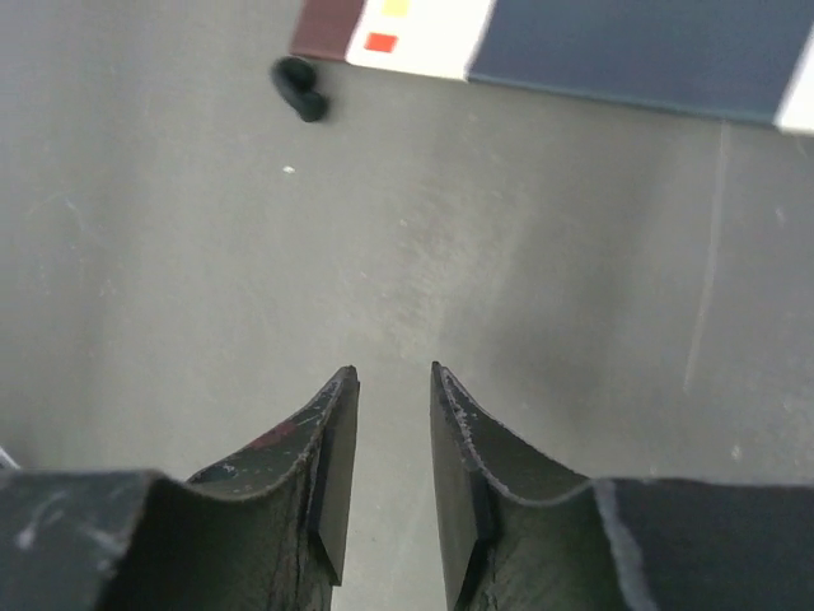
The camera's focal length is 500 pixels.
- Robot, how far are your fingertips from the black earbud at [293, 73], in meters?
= 0.133
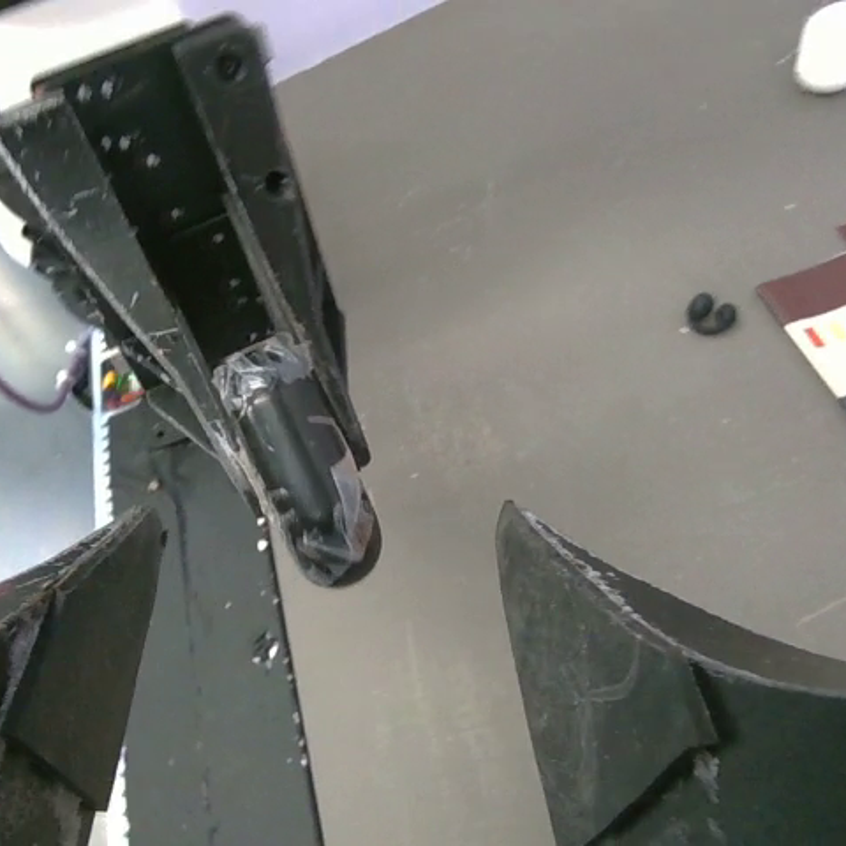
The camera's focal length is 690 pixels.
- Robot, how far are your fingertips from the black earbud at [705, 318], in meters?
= 0.351
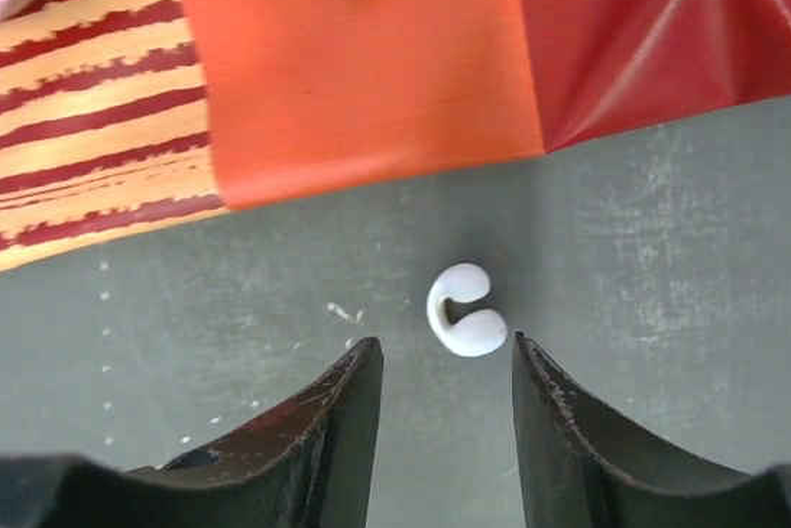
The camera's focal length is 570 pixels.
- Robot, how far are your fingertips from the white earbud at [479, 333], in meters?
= 0.024
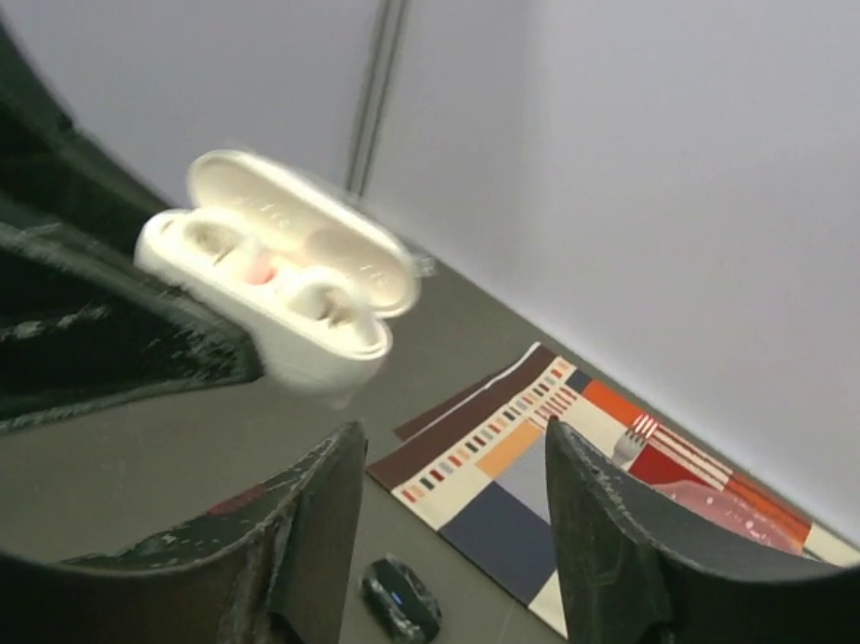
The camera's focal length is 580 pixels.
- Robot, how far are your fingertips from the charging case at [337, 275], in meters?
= 0.051
